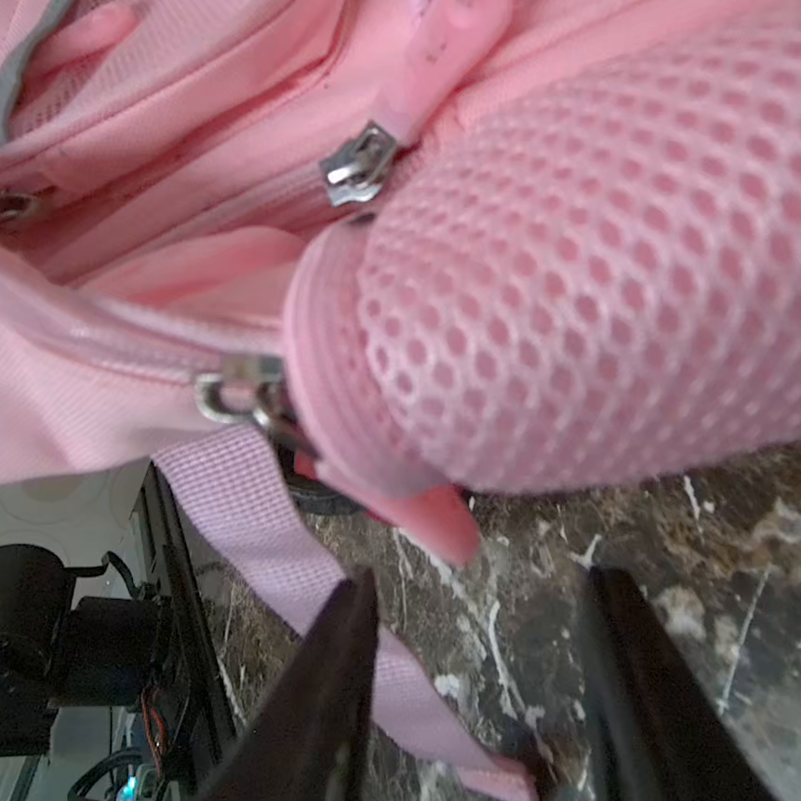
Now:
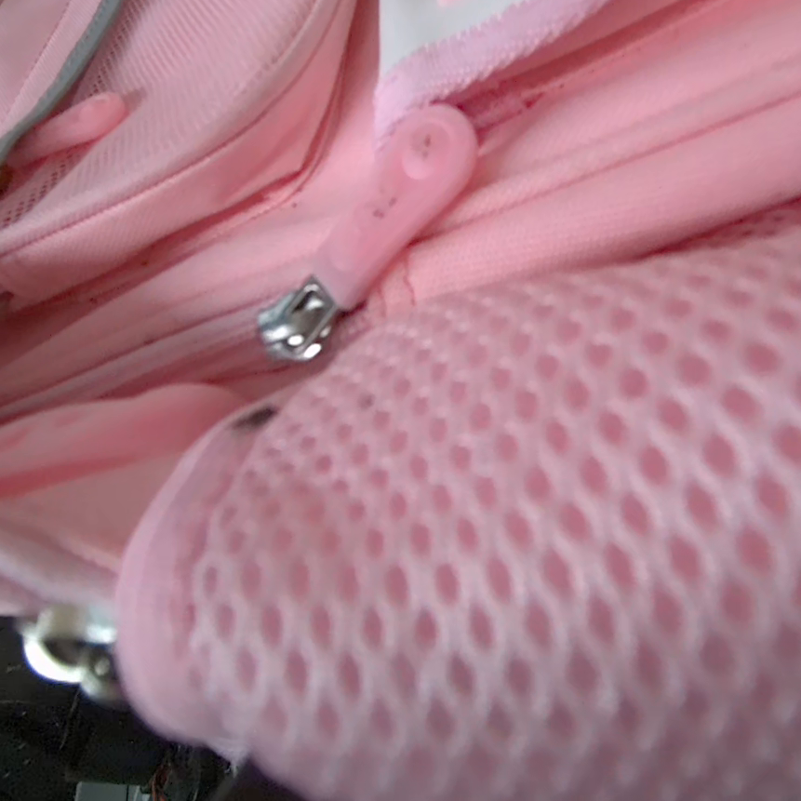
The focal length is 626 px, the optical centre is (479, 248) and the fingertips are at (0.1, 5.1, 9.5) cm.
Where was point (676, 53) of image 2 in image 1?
out of view
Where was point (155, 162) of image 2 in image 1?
[192, 49]
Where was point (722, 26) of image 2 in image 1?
out of view
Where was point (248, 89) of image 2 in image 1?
out of view
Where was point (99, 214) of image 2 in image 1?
[142, 101]
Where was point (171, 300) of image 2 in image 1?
[222, 172]
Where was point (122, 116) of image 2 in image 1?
[134, 22]
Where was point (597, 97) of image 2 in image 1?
out of view
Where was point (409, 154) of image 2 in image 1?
[454, 6]
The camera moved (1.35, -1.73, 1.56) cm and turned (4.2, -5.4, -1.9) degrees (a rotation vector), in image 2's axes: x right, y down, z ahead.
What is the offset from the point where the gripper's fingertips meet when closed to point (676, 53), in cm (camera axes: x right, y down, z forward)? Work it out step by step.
Match in image 1: out of view, so can't triangulate
Depth by eye ≈ 8.7 cm
Right of the camera ≈ 2.7 cm
Down from the camera ≈ -2.5 cm
Offset = (right, down, depth) − fingertips = (2.7, -2.5, 8.7) − (0.1, 5.1, 9.5) = (2.6, -7.6, -0.8) cm
If I closed now, would that point be between the fingertips? no
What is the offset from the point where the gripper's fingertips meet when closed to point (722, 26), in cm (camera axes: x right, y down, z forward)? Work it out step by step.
Match in image 1: out of view, so can't triangulate
Depth by eye ≈ 8.5 cm
Right of the camera ≈ 3.3 cm
Down from the camera ≈ -2.8 cm
Offset = (right, down, depth) − fingertips = (3.3, -2.8, 8.5) − (0.1, 5.1, 9.5) = (3.2, -7.9, -1.0) cm
If I closed now, would that point be between the fingertips? no
